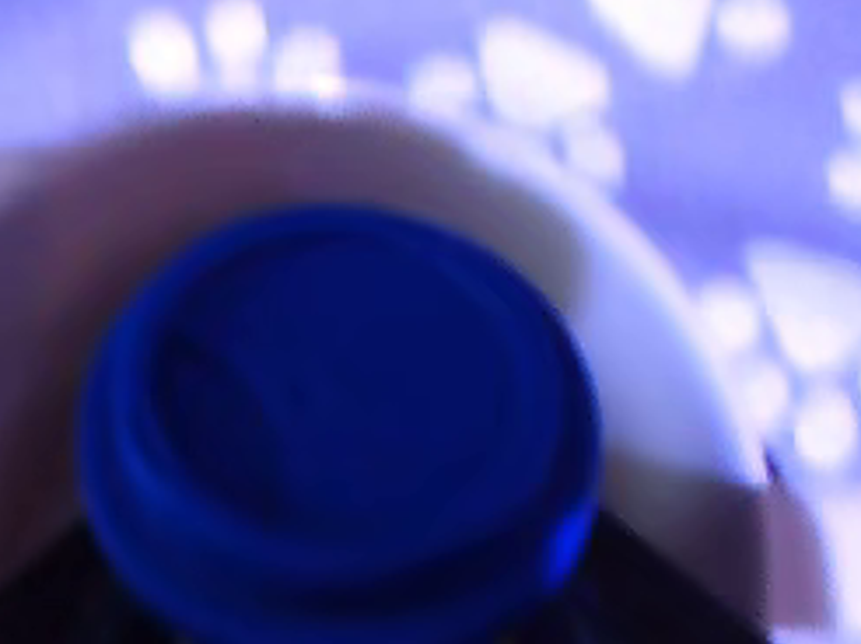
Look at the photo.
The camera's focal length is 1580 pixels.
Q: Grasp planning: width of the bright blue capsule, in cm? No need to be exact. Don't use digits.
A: Three centimetres.
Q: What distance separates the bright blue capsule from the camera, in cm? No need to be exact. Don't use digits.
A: Nine centimetres.
